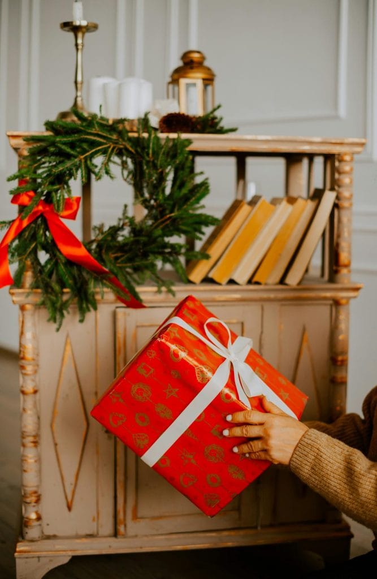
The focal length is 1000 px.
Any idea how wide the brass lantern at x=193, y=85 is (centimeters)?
That'd be about 11 centimetres.
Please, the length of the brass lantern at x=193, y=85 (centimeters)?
Approximately 16 centimetres.
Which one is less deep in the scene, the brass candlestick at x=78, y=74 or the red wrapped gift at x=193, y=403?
That's the red wrapped gift.
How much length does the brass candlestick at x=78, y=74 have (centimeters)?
Estimated 23 centimetres.
